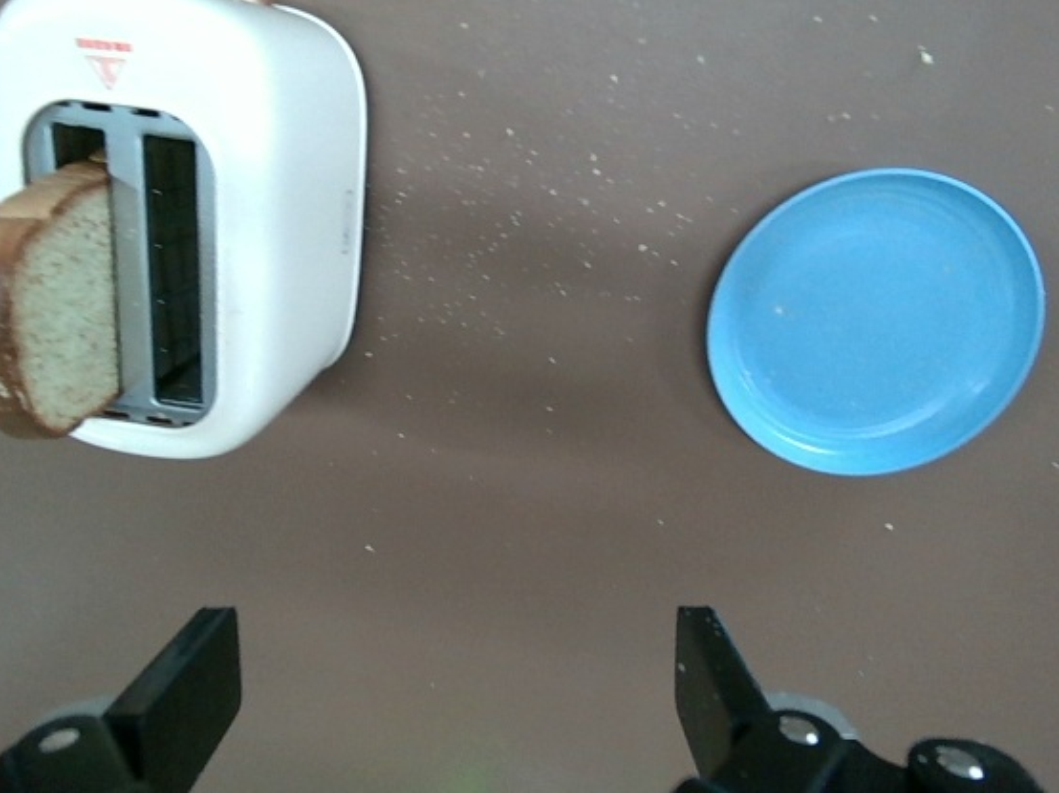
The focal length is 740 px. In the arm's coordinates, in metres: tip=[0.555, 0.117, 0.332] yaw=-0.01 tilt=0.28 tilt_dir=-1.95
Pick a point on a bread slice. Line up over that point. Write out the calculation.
Bread slice: at (35, 262)
Going straight down, the gripper lands at: (544, 259)
Gap right in the image: about -0.186 m
Gap up in the image: about 0.050 m
Image right, in the arm's axes = (cos(yaw), sin(yaw)) = (cos(-0.01), sin(-0.01)) = (1.000, -0.010)
Image up, in the arm's axes = (-sin(yaw), cos(yaw)) = (0.010, 1.000)
Move = gap right * image right + gap up * image up = -0.186 * (1.000, -0.010) + 0.050 * (0.010, 1.000) = (-0.185, 0.052) m
Goal = tip + move = (0.555, 0.117) + (-0.185, 0.052) = (0.370, 0.169) m
Distance to move = sqrt((-0.185)^2 + 0.052^2) = 0.192 m
Lined up already (within 0.02 m)? 0.192 >= 0.02, so no
